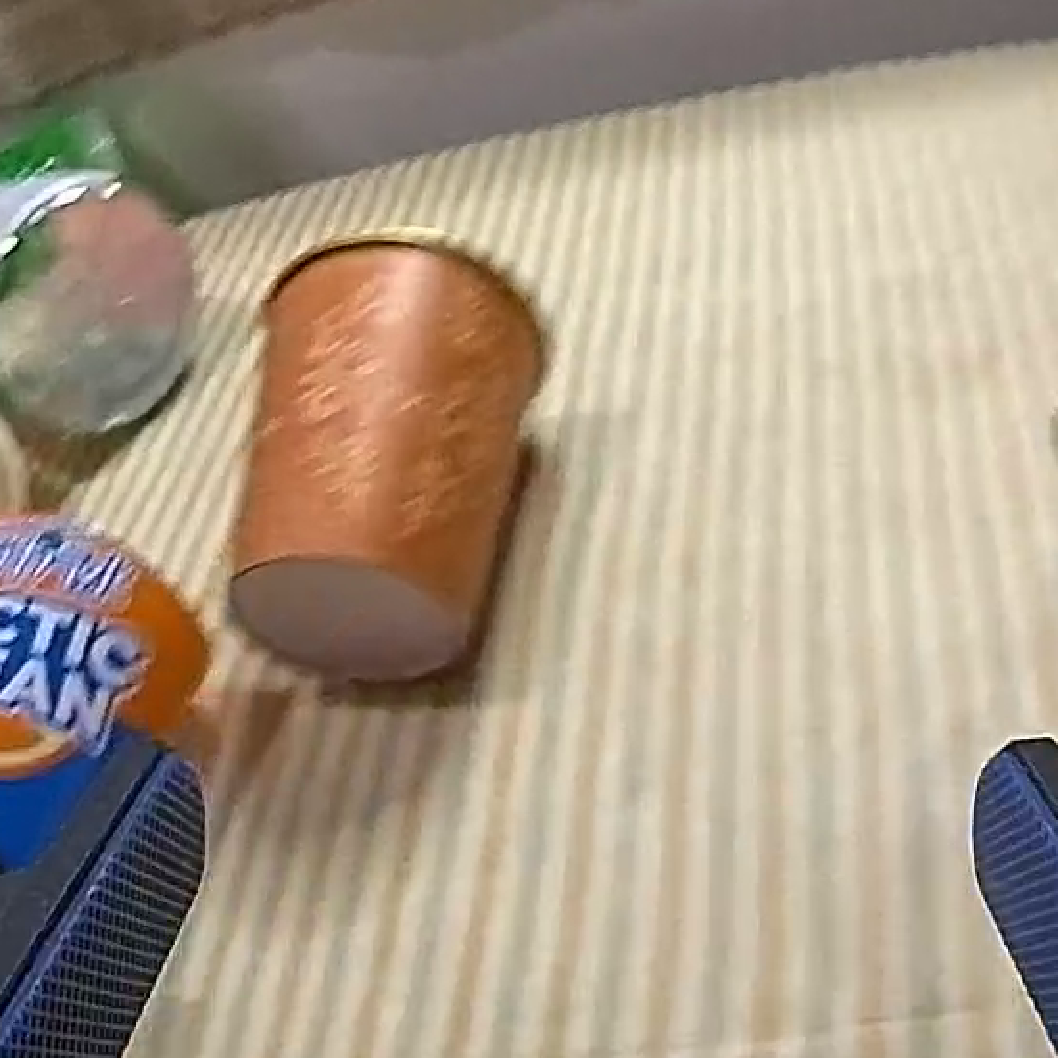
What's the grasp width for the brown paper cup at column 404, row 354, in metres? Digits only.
0.058
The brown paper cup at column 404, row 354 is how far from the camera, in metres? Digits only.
0.250
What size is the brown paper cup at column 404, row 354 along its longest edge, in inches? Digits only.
4.0
